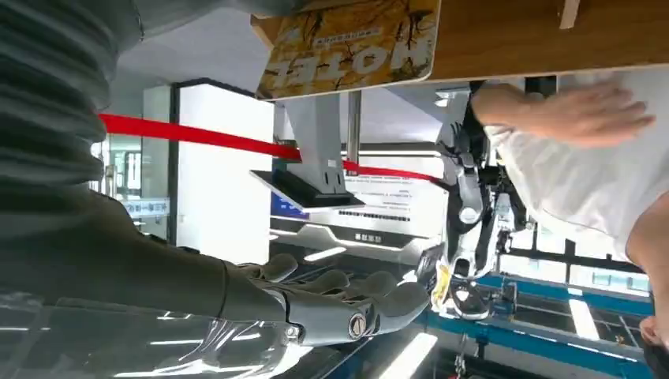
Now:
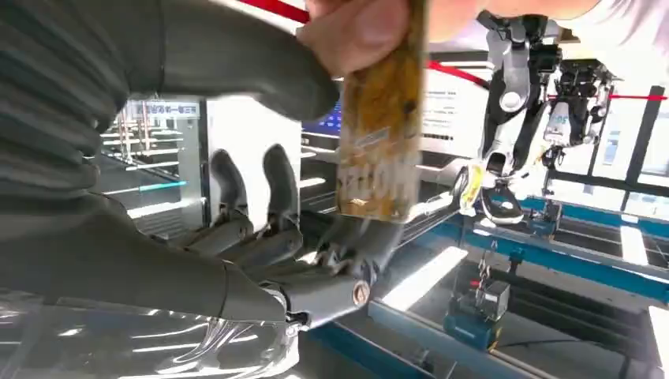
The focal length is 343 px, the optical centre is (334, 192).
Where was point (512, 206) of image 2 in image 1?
[477, 301]
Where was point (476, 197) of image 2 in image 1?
[446, 296]
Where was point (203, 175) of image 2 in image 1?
hidden
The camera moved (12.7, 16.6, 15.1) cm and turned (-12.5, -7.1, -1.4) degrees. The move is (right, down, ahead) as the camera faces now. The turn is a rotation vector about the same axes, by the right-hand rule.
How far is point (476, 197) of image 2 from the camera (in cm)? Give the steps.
Match in image 1: (446, 296)
Lens distortion: small
Without the rotation = (446, 296) rotated by (12.5, 7.1, 1.4) degrees = (488, 224)
Disparity in y = 224 - 197 = 27 px
Pixels from centre = 224 - 192 = 32 px
Depth = (focal length × move down - pixels from centre × move ahead) / disparity = (343 × 16.6 - 32 × 15.1) / 27 = (5693.8 - 483.2) / 27 = 5210.6 / 27 = 193.0 cm
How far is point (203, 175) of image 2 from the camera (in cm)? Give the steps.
Match in image 1: hidden, so can't triangulate
Depth by eye ≈ 382.3 cm
